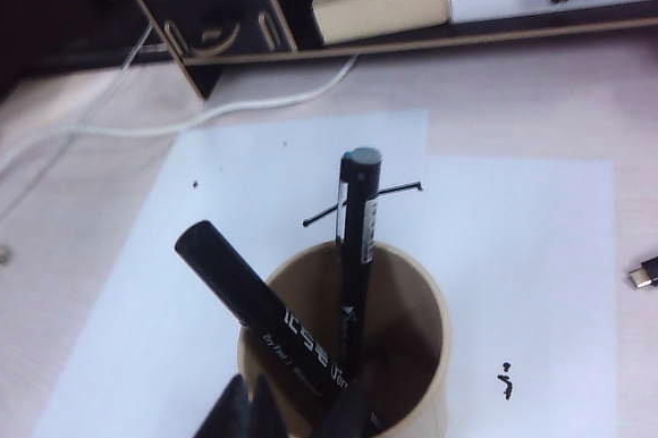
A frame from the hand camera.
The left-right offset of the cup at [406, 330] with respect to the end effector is 5.4 centimeters right.
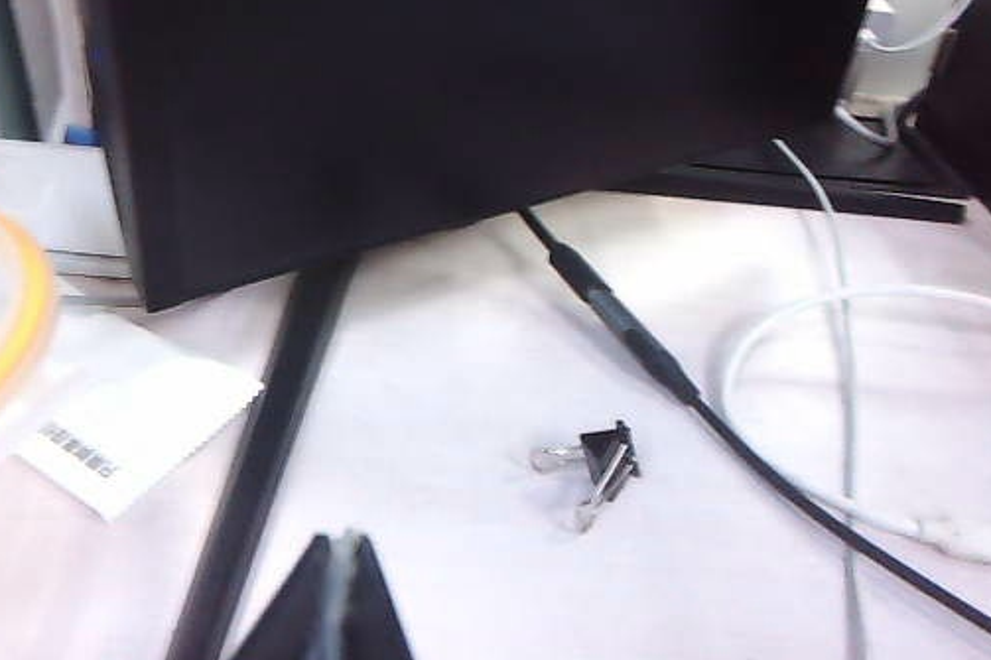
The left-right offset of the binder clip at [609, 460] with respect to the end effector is 6.7 centimeters right.
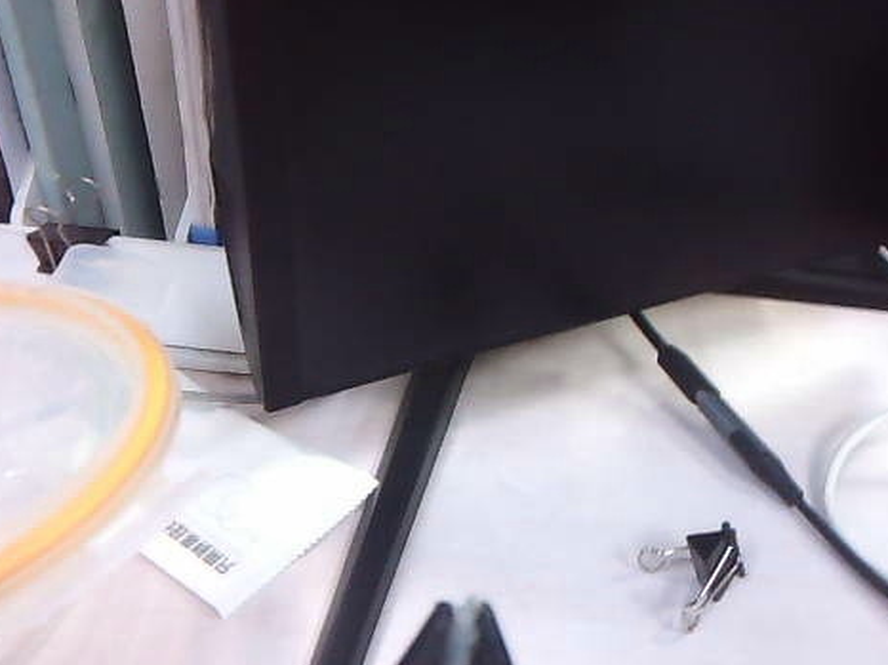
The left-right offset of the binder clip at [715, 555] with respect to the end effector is 6.4 centimeters right.
